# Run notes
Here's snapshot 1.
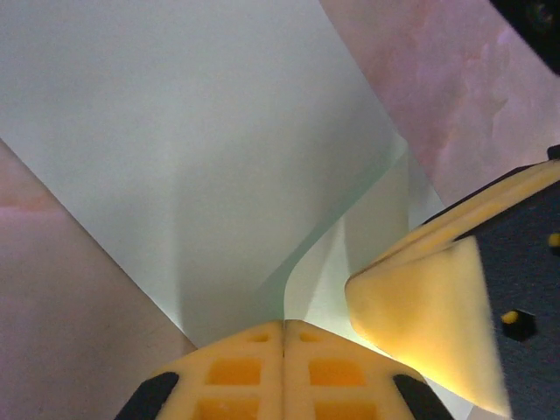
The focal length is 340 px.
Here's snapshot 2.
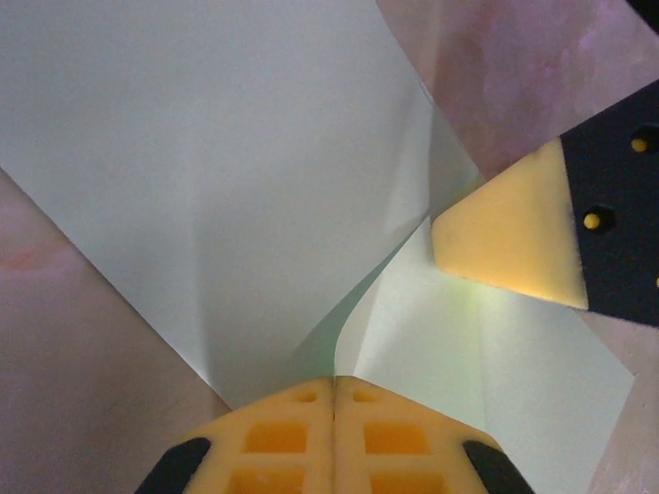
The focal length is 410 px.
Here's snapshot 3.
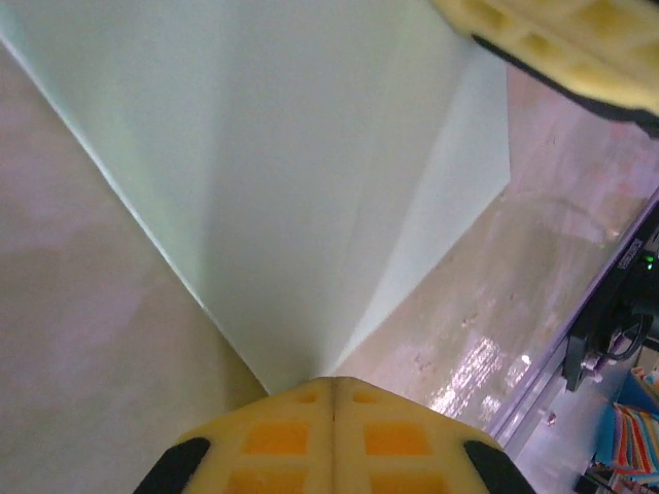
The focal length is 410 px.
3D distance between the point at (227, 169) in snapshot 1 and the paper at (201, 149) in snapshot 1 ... 9 mm
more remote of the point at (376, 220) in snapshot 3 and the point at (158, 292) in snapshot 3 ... The point at (376, 220) in snapshot 3
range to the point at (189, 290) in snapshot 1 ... 86 mm
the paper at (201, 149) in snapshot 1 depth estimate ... 91 mm
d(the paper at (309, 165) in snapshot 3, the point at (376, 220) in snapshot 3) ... 25 mm
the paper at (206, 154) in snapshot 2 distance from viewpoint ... 89 mm
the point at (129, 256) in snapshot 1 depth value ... 80 mm
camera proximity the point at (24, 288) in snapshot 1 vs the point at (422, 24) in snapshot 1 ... The point at (24, 288) in snapshot 1
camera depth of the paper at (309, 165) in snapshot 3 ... 73 mm
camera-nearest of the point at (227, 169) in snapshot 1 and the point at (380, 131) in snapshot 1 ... The point at (227, 169) in snapshot 1
